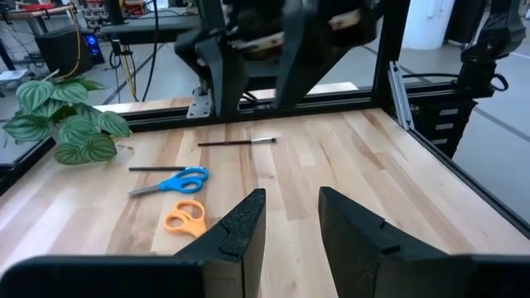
In this image, is the orange scissors located at x=192, y=227 less than 16 in from the tips of the fingers? Write 1 for yes and 0 for no. 1
In this image, is the blue scissors located at x=180, y=180 less than 22 in from the tips of the fingers? Write 1 for yes and 0 for no. 1
